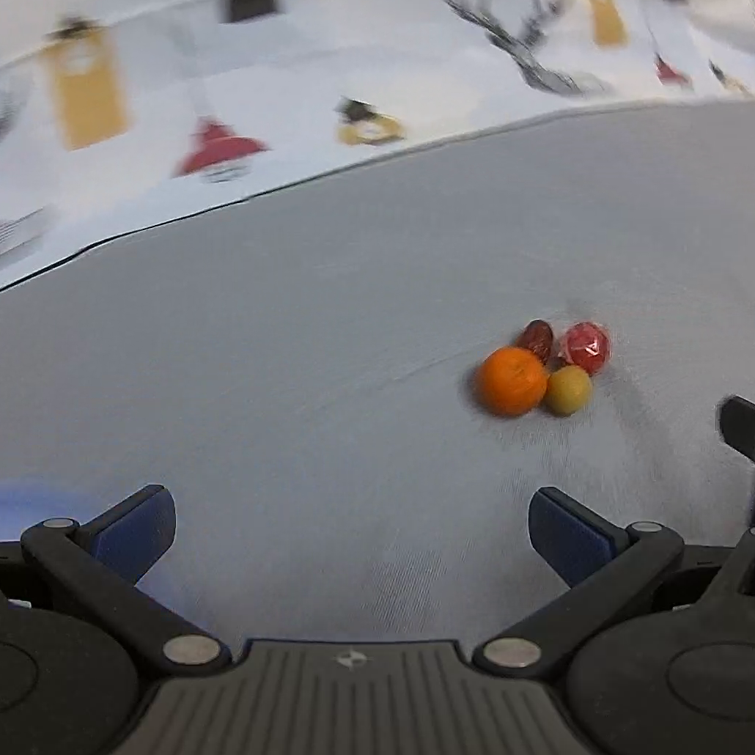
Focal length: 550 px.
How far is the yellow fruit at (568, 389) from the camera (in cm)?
29.5
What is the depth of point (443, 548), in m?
0.24
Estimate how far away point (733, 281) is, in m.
0.35
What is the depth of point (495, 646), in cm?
6.1
